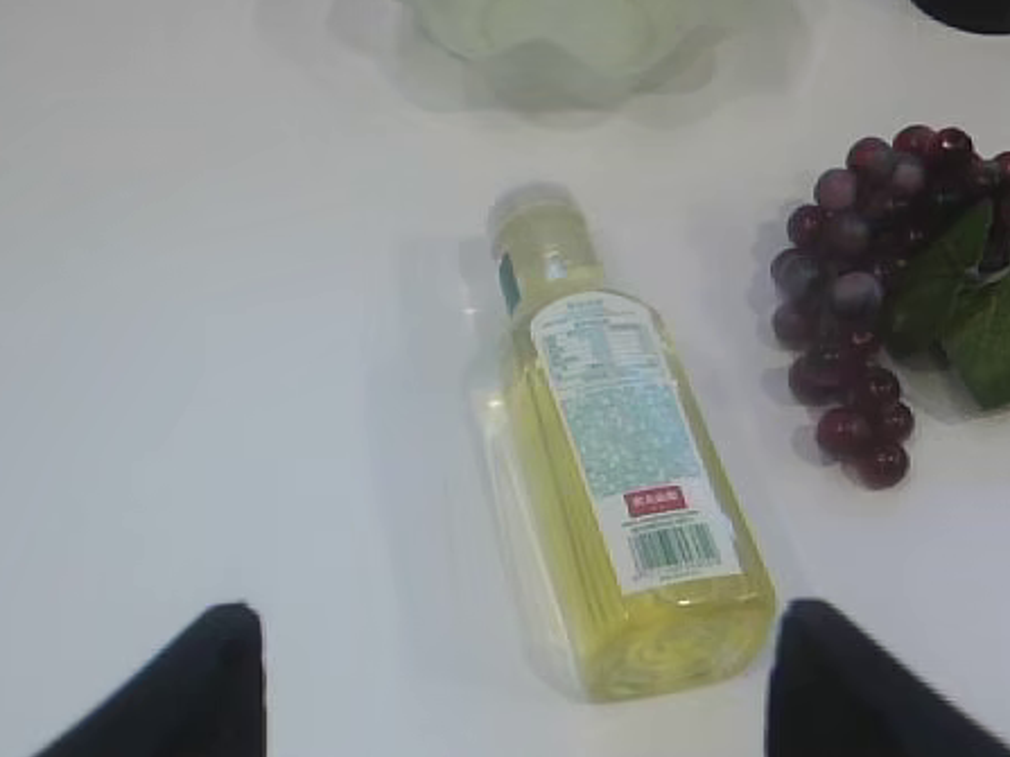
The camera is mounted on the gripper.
If this photo were mirrored top-to-bottom, would the bottle at x=647, y=547 appear on the left or right of the green leaf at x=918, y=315?
Answer: left
Could the robot's hand more easily wrap fully around the bottle at x=647, y=547 than around the green leaf?
Answer: no
If a label said the bottle at x=647, y=547 is shorter than the green leaf, would the label be inaccurate?
Answer: yes
Which way should a wrist camera swing, left or right, to re-center its view from the green leaf to the bottle at x=647, y=547?
Answer: left
